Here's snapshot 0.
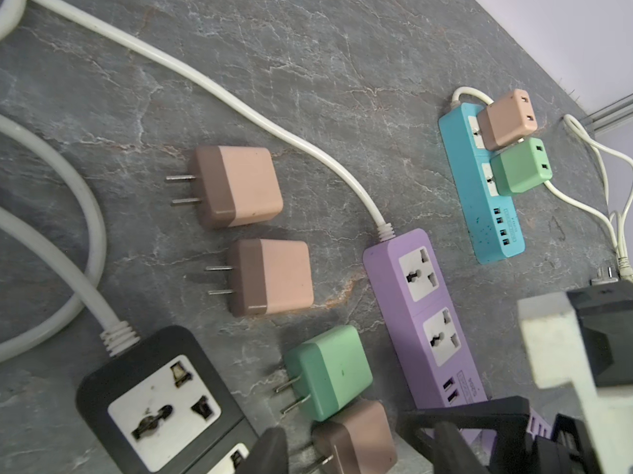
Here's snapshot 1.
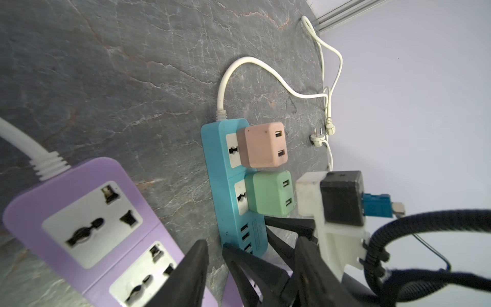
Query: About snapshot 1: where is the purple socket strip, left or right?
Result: left
